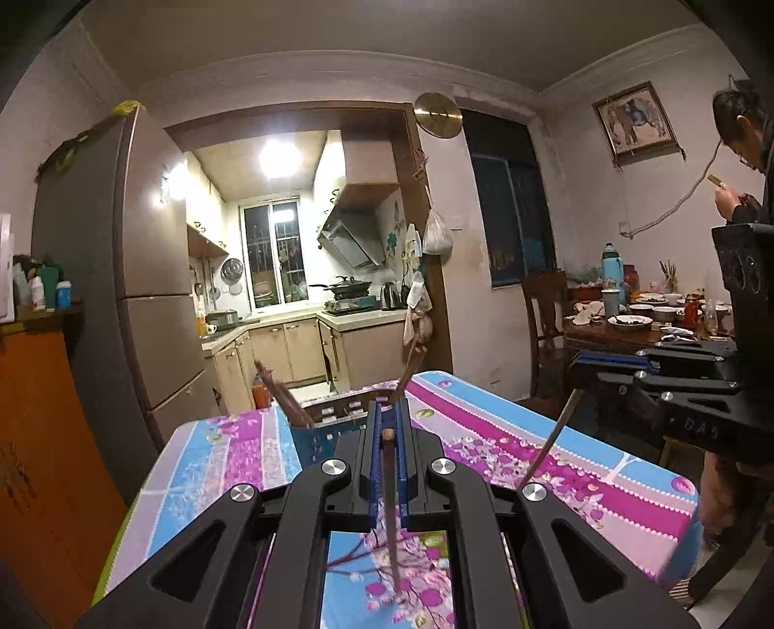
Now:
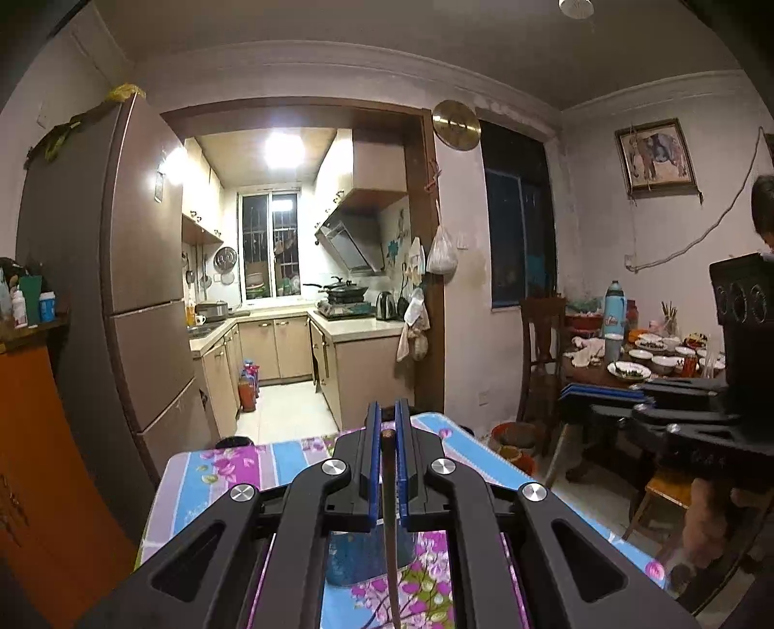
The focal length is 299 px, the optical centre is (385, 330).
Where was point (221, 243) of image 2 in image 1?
[227, 255]
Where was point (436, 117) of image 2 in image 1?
[417, 110]
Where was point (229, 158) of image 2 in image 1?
[228, 172]
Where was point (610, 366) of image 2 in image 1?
[611, 319]
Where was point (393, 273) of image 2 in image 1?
[395, 265]
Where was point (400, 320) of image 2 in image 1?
[405, 307]
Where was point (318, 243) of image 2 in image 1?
[321, 247]
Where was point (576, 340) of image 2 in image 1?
[577, 306]
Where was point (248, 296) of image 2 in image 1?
[257, 305]
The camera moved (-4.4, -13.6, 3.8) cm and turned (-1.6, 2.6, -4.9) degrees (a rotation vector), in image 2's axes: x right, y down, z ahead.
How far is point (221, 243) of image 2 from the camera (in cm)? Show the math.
In image 1: (227, 255)
Lens distortion: too large to triangulate
Depth ~ 293.8 cm
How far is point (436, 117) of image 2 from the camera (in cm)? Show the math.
In image 1: (417, 110)
Lens distortion: too large to triangulate
Depth ~ 141.5 cm
